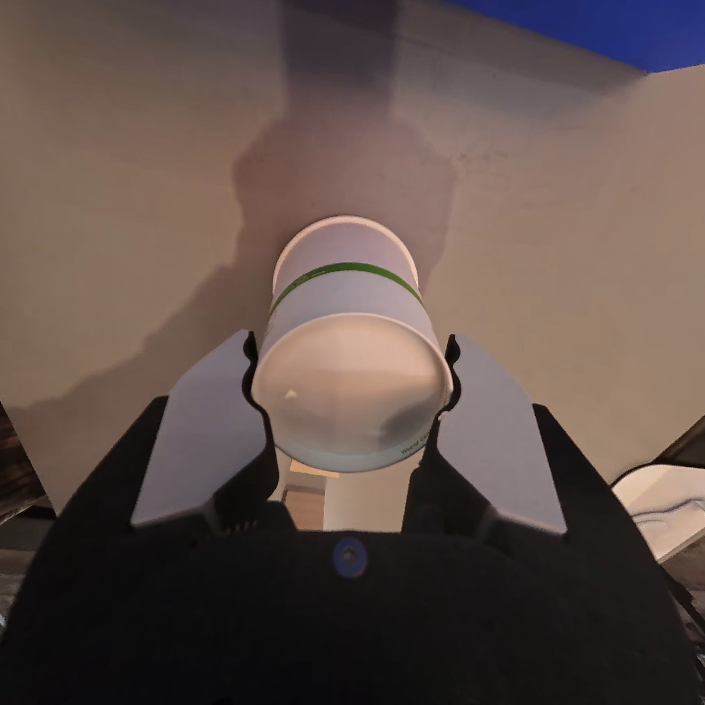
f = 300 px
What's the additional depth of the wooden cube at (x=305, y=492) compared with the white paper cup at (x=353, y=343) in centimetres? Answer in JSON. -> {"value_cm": 21.8}
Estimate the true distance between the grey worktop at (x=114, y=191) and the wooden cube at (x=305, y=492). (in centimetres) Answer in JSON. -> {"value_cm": 28.0}
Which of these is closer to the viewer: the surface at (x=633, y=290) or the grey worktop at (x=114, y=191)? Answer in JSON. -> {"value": "grey worktop at (x=114, y=191)"}
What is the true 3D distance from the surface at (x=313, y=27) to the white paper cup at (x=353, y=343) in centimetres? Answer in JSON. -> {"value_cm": 14.9}
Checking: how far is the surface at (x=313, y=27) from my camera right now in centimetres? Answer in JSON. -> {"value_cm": 13.0}
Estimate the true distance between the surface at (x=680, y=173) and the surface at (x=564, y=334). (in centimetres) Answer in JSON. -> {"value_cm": 10.4}
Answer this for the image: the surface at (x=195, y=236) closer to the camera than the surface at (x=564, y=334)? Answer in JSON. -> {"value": true}
